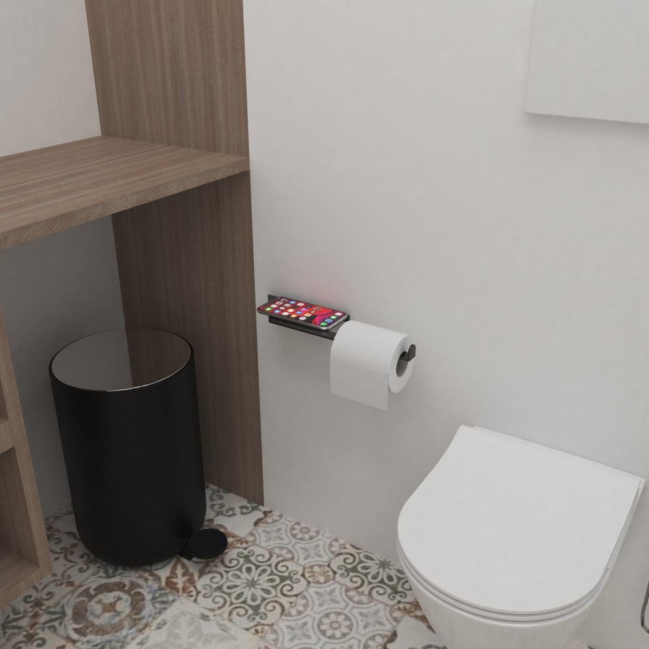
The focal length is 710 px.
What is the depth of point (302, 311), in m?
1.571
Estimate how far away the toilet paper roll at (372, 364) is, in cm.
146.7
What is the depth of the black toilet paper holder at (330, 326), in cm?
153.0
